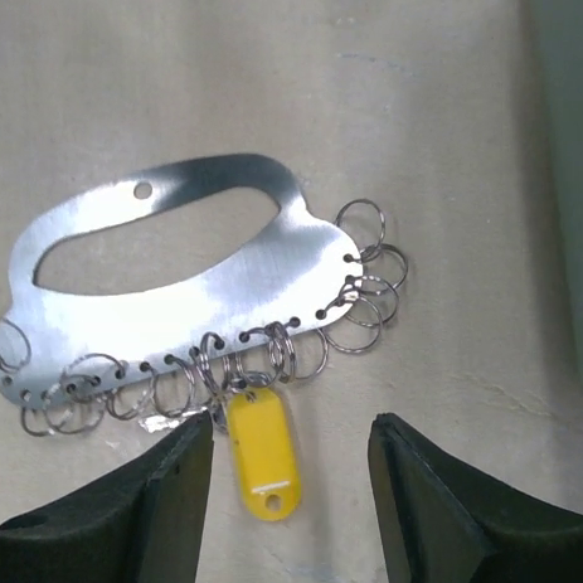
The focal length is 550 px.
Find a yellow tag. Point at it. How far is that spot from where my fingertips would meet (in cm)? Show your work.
Where the fingertips would meet: at (294, 406), depth ≈ 14.8 cm
Yellow tag: at (258, 431), depth ≈ 20.4 cm
Forward = object depth - fingertip depth = 20.4 - 14.8 = 5.6 cm
Right of the fingertips ≈ -1.4 cm
Down from the fingertips ≈ 1.9 cm
Total distance = sqrt(forward^2 + right^2 + down^2) = sqrt(5.6^2 + (-1.4)^2 + 1.9^2) = 6.1 cm
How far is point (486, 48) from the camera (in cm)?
22.5
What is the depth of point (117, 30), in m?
0.23
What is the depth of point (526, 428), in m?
0.20
